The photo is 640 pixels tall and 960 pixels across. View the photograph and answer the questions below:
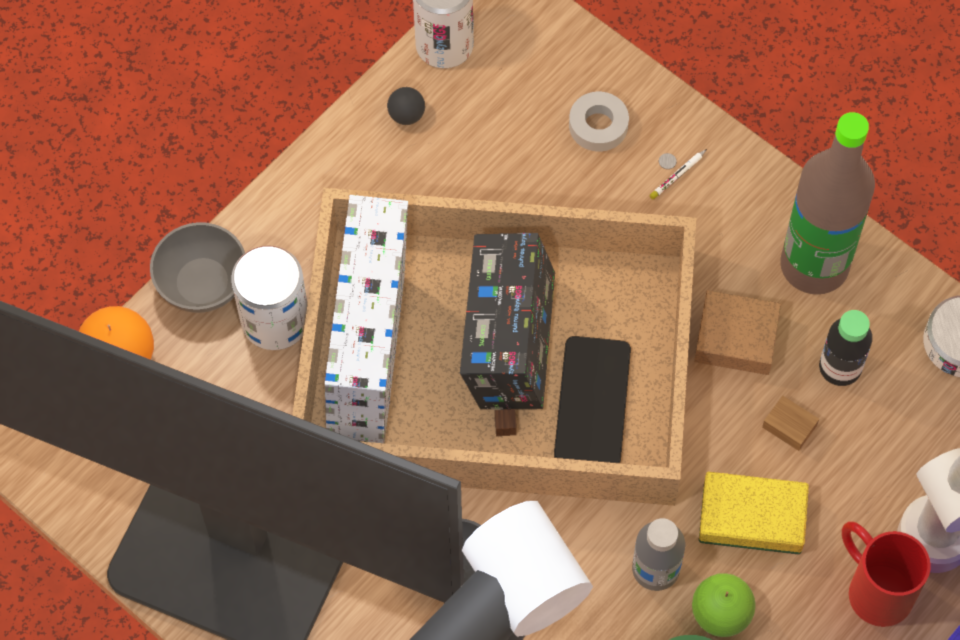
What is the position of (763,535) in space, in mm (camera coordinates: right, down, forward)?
(289, 220, 2421)

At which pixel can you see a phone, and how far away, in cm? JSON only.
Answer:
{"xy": [592, 399], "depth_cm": 250.7}

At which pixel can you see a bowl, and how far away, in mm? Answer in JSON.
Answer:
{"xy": [196, 267], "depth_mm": 2583}

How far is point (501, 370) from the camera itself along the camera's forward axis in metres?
2.422

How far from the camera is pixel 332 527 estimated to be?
7.263 ft

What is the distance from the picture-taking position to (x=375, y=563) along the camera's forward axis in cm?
225.7

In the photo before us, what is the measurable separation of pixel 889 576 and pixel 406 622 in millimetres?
497

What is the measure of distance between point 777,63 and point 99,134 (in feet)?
3.250

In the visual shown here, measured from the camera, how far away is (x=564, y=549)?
2.016 meters

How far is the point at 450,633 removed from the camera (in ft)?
6.559

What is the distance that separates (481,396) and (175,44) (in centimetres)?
120.3

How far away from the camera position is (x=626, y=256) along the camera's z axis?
2.587 meters

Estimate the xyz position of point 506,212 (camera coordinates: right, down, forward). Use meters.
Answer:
(0.028, -0.115, 2.530)

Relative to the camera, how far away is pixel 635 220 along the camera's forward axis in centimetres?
252.5

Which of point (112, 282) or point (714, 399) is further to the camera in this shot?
point (112, 282)

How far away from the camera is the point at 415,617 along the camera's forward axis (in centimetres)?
241.8

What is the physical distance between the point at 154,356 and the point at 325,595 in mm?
332

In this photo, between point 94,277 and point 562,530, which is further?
point 94,277

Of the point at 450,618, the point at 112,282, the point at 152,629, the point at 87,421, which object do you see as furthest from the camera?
the point at 112,282
